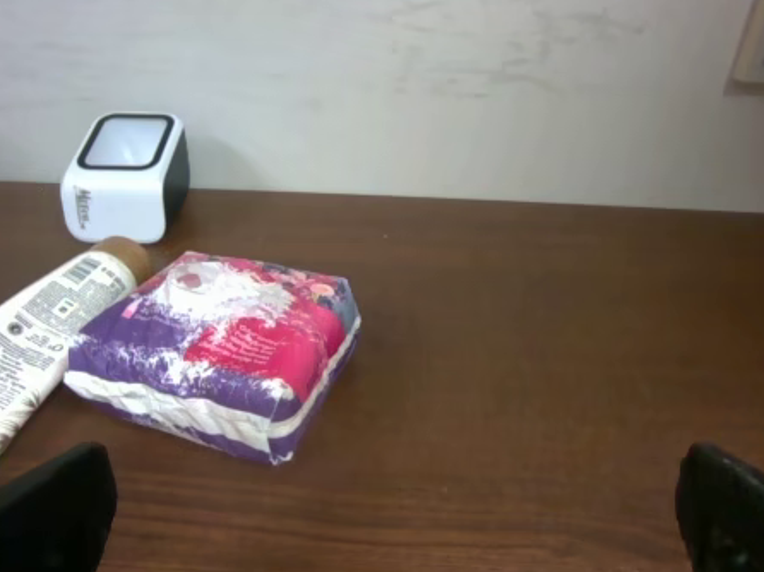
Operator: Which sits nearest the claw tips: the purple pack or the tan cap?
Robot: The purple pack sits closer.
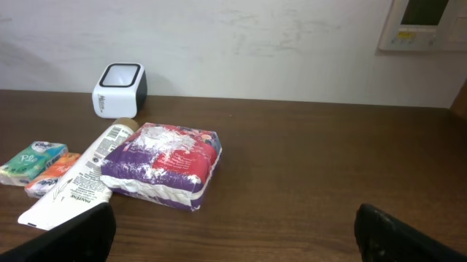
Operator: Which sits nearest the claw tips: the tan cap or the white tube?
Robot: The white tube sits closer.
